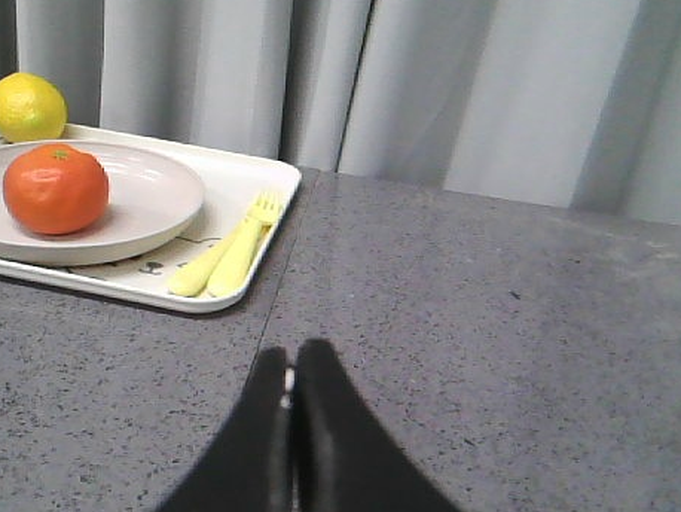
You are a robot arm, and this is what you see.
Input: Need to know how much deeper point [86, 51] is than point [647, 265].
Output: 13 cm
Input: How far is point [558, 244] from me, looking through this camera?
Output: 63 cm
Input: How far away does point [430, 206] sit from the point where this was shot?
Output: 68 cm
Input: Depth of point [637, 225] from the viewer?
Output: 70 cm
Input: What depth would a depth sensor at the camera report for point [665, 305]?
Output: 56 cm
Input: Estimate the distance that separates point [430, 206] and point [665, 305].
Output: 21 cm
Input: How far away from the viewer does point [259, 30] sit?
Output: 67 cm
